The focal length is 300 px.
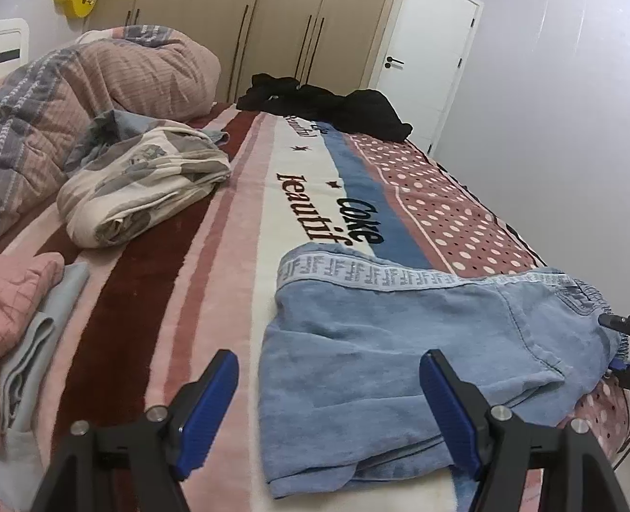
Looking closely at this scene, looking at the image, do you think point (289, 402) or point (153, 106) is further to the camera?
point (153, 106)

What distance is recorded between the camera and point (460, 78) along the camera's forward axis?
7.450ft

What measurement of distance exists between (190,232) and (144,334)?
5.97 inches

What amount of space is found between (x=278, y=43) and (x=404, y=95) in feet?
4.436

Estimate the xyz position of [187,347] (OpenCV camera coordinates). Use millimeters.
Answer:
(-98, 69, 206)

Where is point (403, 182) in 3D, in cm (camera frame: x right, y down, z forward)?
(19.3, -16.4, 62.5)

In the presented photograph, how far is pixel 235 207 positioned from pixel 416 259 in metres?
0.253

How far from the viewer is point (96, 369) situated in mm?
168

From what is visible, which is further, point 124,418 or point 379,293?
point 379,293

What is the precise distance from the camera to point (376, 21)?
5.018 feet

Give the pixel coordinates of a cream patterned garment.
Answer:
(137, 189)

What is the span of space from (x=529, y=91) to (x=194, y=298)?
2416 millimetres

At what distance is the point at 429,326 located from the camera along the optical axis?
9.39 inches

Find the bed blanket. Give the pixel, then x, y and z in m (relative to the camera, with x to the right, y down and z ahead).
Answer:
(216,248), at (-0.108, -0.008, 0.313)

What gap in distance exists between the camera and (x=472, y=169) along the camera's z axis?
2.187 m

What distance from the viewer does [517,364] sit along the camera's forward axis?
0.204 metres

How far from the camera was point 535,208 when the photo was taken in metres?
1.543

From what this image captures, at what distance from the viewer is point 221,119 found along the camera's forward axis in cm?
84.9

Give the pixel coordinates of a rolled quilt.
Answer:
(41, 117)

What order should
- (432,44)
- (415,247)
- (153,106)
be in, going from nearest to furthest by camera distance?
(415,247) → (153,106) → (432,44)
